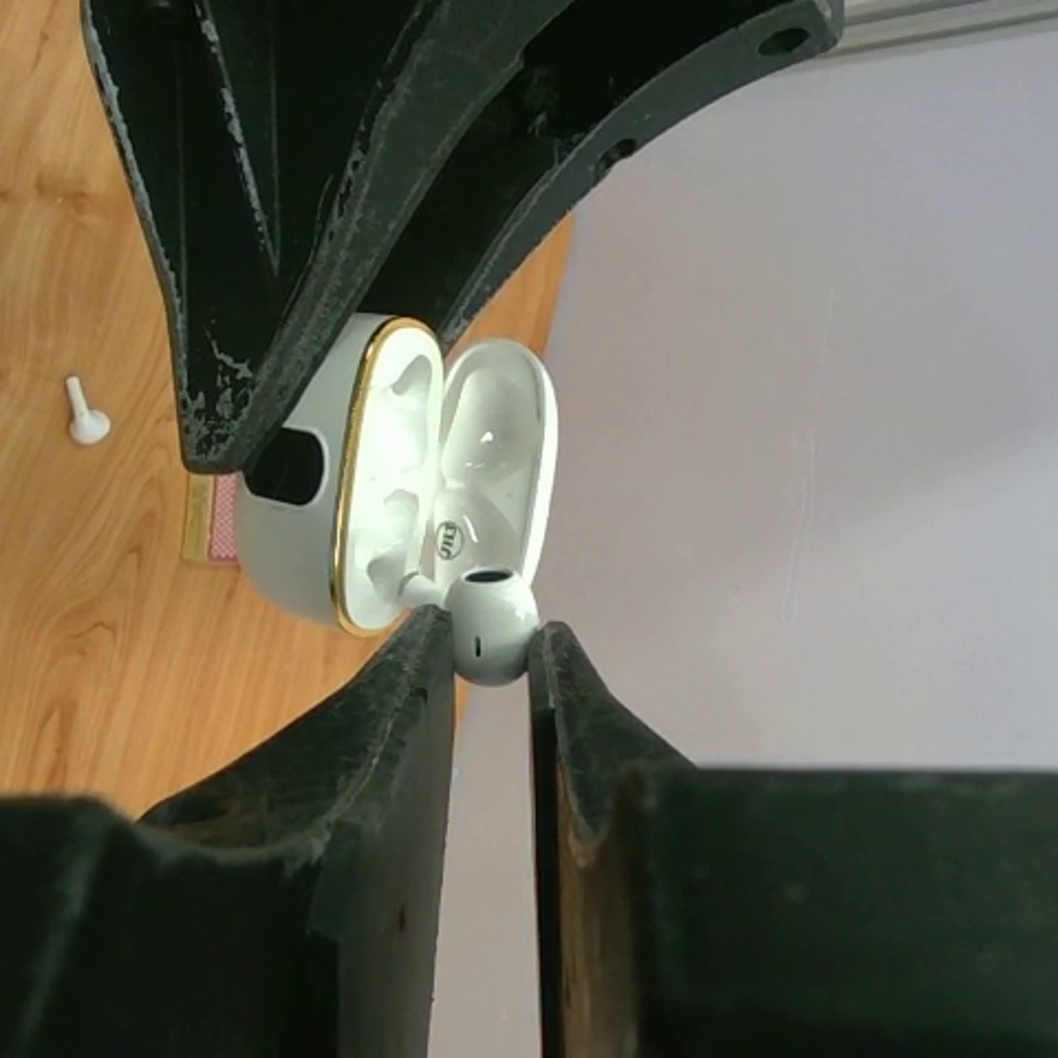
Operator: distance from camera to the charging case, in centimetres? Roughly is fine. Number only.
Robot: 16
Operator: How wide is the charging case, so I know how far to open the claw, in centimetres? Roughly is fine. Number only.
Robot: 5
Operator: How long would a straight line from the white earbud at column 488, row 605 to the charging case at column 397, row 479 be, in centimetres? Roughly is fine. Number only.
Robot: 3
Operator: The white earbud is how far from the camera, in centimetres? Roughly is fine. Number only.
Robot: 14
